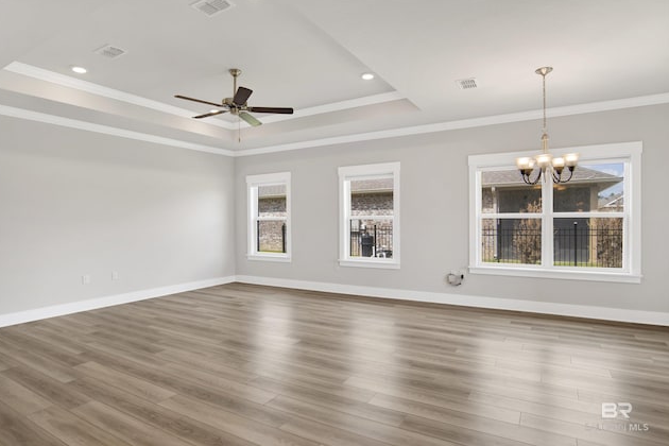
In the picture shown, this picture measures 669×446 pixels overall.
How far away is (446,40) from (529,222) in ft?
10.5

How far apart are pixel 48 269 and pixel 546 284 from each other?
6.63m

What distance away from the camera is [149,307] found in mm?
5658

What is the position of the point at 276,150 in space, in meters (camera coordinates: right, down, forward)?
(-1.10, -1.38, 7.32)

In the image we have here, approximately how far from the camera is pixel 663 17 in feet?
9.36

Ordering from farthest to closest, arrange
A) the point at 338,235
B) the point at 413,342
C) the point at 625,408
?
the point at 338,235
the point at 413,342
the point at 625,408

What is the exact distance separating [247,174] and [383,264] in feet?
11.1

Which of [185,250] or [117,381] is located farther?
[185,250]

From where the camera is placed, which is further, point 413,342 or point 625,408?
point 413,342

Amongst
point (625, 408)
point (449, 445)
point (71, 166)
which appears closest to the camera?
point (449, 445)

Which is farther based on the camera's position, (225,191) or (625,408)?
(225,191)

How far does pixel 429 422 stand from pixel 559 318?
3.40 metres

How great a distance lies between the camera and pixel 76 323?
15.7ft

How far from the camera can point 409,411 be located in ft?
8.28

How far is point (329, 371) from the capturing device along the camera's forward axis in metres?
3.21

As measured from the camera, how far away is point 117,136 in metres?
5.89

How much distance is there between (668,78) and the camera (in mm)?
4045

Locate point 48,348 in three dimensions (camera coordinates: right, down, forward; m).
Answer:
(-2.85, 1.25, 3.82)

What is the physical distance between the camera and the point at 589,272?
4.89 m

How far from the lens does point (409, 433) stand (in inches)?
89.0

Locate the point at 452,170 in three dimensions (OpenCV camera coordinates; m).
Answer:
(1.75, -0.78, 5.70)

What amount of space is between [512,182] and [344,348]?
349 centimetres

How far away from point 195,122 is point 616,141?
19.5ft
